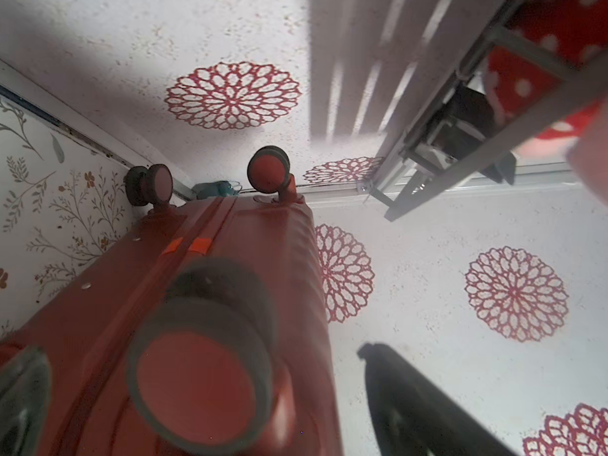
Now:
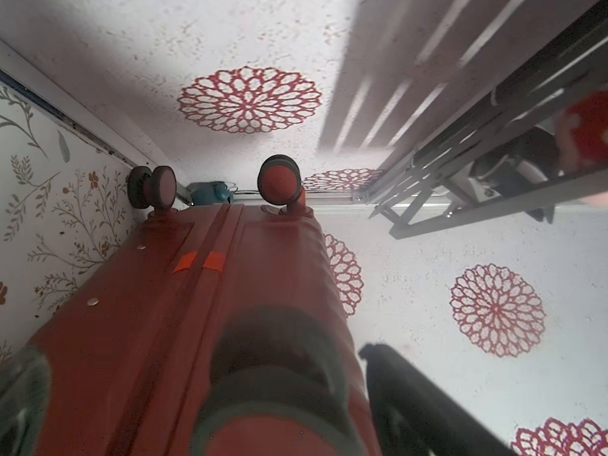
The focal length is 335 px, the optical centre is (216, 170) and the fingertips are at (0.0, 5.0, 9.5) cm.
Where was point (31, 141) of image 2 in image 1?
[25, 143]
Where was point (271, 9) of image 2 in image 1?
[230, 6]
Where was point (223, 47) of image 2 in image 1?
[195, 45]
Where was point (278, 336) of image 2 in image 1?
[212, 280]
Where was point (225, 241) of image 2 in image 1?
[214, 227]
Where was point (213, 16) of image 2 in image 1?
[179, 17]
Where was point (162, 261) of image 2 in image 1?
[154, 249]
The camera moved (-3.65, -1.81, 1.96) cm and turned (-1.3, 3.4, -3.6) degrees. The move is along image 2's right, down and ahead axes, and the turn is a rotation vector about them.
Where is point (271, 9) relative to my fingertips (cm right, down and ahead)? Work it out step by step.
Same point in image 1: (230, 6)
Lens distortion: small
Without the rotation = (230, 6) rotated by (1.3, -3.4, 3.6) degrees = (221, -3)
Disparity in x = 221 - 271 = -50 px
Pixels from centre = 221 - 216 = 5 px
Depth = (focal length · move right - pixels from centre · move ahead) / disparity = (335 · (-3.65) - 5 · 1.96) / (-50) = (-1222.75 - 9.8) / (-50) = -1232.55 / (-50) = 24.7 cm
Right of the camera ≈ 4.1 cm
Down from the camera ≈ -11.1 cm
Offset = (right, down, depth) - fingertips = (4.1, -11.1, 24.7) - (0.0, 5.0, 9.5) = (4.1, -16.1, 15.2) cm
Between the fingers? no
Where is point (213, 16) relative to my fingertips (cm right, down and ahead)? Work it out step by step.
Same point in image 1: (179, 17)
Lens distortion: small
Without the rotation = (179, 17) rotated by (1.3, -3.4, 3.6) degrees = (168, 4)
Disparity in x = 168 - 213 = -45 px
Pixels from centre = 168 - 216 = -48 px
Depth = (focal length · move right - pixels from centre · move ahead) / disparity = (335 · (-3.65) - (-48) · 1.96) / (-45) = (-1222.75 - (-94.08)) / (-45) = -1128.67 / (-45) = 25.1 cm
Right of the camera ≈ -0.1 cm
Down from the camera ≈ -10.8 cm
Offset = (right, down, depth) - fingertips = (-0.1, -10.8, 25.1) - (0.0, 5.0, 9.5) = (-0.1, -15.8, 15.6) cm
Between the fingers? no
